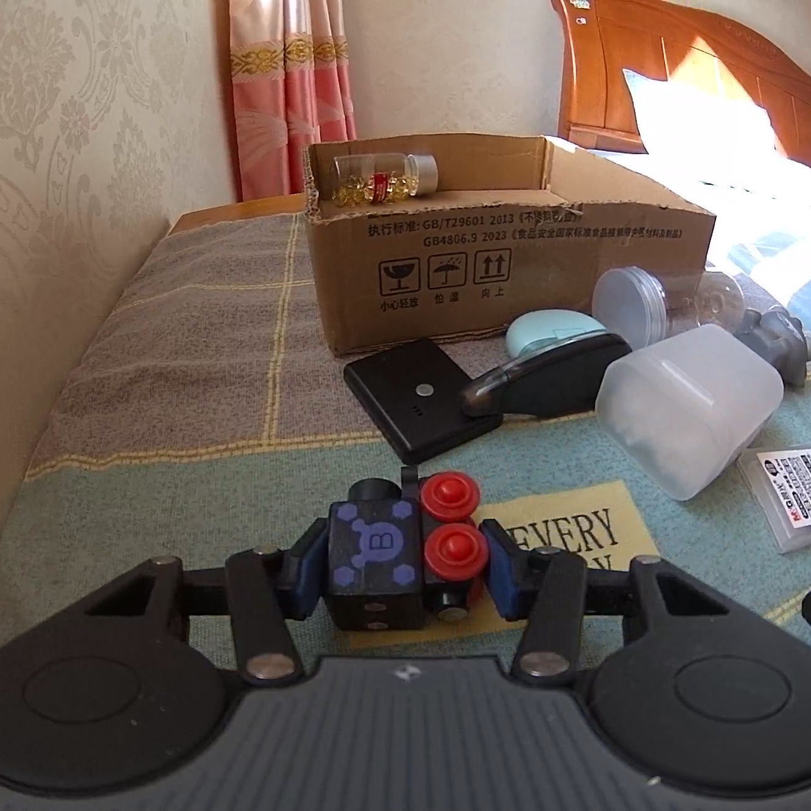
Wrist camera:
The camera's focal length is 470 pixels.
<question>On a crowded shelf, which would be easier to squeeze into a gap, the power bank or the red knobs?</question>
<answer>the red knobs</answer>
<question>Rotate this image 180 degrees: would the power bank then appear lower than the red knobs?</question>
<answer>yes</answer>
